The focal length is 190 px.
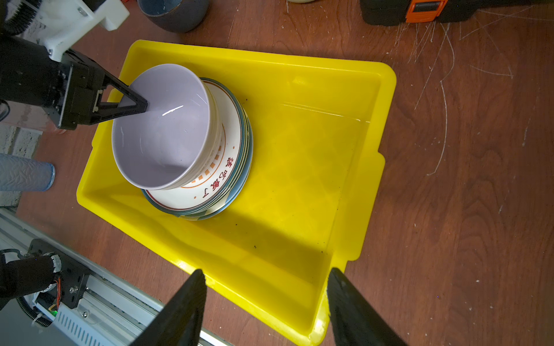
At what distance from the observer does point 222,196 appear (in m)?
0.270

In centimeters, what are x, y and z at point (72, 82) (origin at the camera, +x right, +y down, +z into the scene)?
(-18.8, -8.0, 18.9)

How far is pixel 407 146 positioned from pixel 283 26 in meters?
0.267

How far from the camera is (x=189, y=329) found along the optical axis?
0.253 feet

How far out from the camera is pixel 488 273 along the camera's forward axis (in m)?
0.205

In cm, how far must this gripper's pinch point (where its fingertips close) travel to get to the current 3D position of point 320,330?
11.1

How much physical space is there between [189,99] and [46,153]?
1.677ft

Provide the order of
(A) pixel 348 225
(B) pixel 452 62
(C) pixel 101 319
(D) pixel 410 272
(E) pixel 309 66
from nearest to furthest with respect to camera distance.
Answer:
1. (A) pixel 348 225
2. (E) pixel 309 66
3. (D) pixel 410 272
4. (B) pixel 452 62
5. (C) pixel 101 319

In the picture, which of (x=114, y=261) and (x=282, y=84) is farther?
(x=114, y=261)

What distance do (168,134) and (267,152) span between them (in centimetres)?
15.3

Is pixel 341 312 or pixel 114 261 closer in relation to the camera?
pixel 341 312

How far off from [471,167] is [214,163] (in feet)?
1.056

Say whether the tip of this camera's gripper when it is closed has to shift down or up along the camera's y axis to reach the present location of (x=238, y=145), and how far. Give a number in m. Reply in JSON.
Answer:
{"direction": "up", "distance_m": 0.081}

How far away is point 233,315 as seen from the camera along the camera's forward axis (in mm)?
283

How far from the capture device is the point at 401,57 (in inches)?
10.44

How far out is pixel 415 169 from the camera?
24.0cm

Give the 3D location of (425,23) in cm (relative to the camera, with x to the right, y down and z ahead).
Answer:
(21.6, -18.4, 26.2)

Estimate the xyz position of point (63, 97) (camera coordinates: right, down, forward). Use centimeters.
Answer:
(-20.6, -6.8, 19.8)

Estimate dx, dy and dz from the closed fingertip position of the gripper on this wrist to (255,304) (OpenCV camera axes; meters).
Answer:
(-0.008, 0.065, 0.082)

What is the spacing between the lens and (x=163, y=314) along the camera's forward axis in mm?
67

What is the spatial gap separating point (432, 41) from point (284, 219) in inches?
11.73

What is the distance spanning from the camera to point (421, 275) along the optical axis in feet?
0.728

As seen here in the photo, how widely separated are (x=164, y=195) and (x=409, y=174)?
0.340 meters

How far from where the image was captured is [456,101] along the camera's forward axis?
23.7 centimetres

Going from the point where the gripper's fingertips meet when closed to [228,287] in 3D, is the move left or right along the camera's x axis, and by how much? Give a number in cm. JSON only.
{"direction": "left", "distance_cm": 3.5}

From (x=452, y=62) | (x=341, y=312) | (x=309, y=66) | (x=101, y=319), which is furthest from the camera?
(x=101, y=319)
